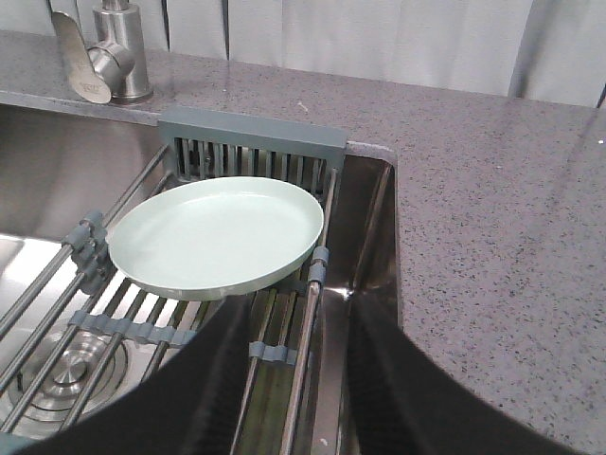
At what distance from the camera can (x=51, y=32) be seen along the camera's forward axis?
664 millimetres

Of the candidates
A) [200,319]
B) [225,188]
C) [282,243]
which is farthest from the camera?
[225,188]

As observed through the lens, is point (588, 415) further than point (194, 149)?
No

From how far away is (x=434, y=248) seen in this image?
1.157 feet

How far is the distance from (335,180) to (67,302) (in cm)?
25.7

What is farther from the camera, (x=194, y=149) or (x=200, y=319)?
(x=194, y=149)

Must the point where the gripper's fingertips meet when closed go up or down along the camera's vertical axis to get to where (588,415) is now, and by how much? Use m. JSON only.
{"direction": "down", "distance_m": 0.076}

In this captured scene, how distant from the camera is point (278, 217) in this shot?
1.461 feet

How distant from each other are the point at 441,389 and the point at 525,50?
1.971ft

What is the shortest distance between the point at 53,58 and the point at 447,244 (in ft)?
1.787

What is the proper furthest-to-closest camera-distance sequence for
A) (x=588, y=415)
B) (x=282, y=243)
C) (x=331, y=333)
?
(x=331, y=333) → (x=282, y=243) → (x=588, y=415)

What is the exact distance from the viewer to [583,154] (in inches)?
19.28

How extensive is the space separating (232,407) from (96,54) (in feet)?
1.440

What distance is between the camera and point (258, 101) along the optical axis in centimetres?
53.8

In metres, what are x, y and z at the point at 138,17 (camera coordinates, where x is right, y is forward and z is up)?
(-0.164, 0.476, 0.196)

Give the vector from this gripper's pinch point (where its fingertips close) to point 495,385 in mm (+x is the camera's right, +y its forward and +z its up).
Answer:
(106, 138, -65)

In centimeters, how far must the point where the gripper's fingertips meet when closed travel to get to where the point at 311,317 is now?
19.1

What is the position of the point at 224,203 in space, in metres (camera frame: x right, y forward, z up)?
(-0.077, 0.472, 0.009)

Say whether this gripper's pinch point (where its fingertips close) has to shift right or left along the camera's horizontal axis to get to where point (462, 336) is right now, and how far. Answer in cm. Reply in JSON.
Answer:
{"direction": "right", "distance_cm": 9.8}

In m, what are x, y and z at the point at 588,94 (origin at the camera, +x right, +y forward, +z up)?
(0.357, 0.587, 0.147)

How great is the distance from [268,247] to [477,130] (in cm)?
27.6

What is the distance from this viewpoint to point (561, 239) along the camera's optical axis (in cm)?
37.0

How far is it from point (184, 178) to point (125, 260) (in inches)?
5.92

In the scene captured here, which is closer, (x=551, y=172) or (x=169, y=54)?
(x=551, y=172)

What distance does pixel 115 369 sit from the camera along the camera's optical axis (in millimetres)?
481

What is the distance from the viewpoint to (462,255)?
0.348 meters

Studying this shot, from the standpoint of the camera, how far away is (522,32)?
0.556m
